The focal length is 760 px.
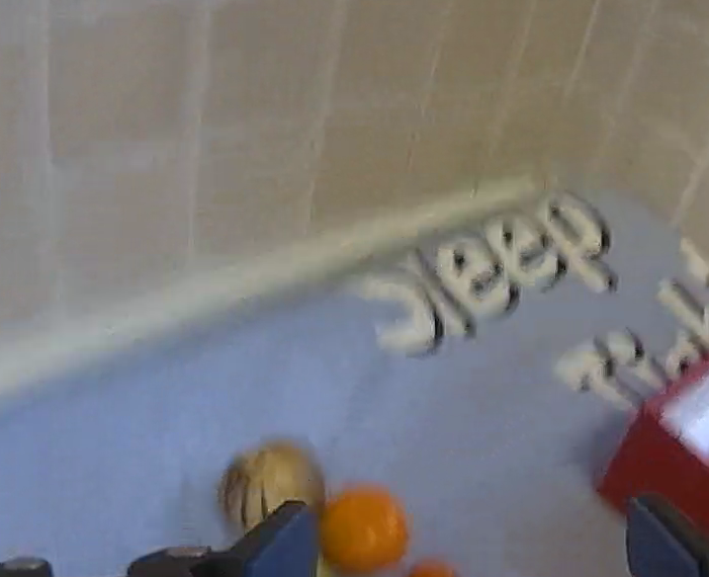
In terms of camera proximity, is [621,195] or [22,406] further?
[621,195]

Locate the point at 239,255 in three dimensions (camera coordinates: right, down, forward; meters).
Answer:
(-0.064, -0.018, 0.411)

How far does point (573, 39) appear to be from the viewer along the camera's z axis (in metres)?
0.485

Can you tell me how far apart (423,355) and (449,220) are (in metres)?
0.115

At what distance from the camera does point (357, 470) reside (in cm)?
34.8

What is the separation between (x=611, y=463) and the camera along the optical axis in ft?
1.121

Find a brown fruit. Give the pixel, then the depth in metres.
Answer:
[267, 479], 0.302 metres

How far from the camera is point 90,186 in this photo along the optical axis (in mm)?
323

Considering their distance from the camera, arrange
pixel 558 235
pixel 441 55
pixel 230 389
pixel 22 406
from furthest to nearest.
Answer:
pixel 558 235 > pixel 441 55 > pixel 230 389 > pixel 22 406

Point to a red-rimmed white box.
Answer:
(633,484)

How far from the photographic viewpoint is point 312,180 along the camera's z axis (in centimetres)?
41.4

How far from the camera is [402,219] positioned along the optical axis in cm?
47.8

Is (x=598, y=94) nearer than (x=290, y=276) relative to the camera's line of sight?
No

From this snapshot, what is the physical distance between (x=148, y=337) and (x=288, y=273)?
0.300 feet

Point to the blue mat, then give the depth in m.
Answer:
(65, 484), 0.310 m

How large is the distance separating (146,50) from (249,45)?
0.052 meters

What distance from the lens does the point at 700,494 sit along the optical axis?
29.9 centimetres

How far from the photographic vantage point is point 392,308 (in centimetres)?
42.7

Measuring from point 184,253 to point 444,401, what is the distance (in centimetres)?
15.6

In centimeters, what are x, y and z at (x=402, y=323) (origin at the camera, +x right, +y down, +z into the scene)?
(2.6, 1.9, 42.1)
